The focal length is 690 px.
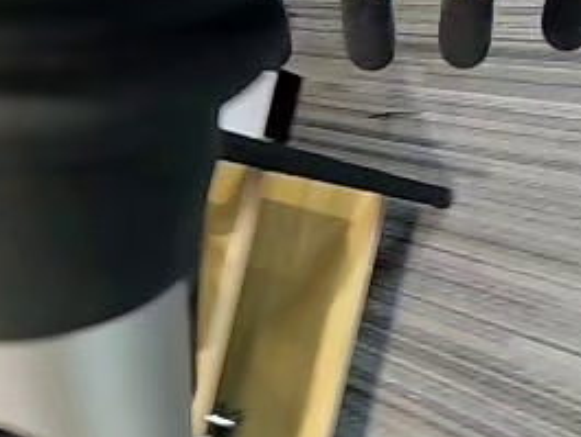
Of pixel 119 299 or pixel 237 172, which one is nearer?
pixel 119 299

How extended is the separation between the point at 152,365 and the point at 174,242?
13 millimetres

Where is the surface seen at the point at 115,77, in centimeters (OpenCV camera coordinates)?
(-1.3, -1.1, 5.3)

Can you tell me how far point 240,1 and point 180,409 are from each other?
42 mm

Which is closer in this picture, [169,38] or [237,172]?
[169,38]

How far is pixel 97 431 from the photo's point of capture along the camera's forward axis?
67 mm

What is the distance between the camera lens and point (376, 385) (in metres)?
0.759

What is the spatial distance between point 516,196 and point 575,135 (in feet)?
0.268

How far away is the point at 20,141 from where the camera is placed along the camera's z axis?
52mm

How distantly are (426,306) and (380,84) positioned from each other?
26.5 centimetres

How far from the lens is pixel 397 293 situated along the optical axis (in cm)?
75.2

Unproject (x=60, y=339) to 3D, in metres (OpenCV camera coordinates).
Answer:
(-0.019, 0.010, 0.060)

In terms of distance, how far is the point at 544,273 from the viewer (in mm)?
645

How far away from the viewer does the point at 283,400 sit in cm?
70.6

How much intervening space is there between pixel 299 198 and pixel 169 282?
2.125 feet

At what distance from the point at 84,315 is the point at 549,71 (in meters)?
0.681

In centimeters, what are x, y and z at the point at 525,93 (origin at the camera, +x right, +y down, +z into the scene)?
(23.9, -12.7, 67.7)

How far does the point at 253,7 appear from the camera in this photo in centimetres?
6.2

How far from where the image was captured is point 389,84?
0.791m

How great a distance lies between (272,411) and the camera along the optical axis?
712 mm
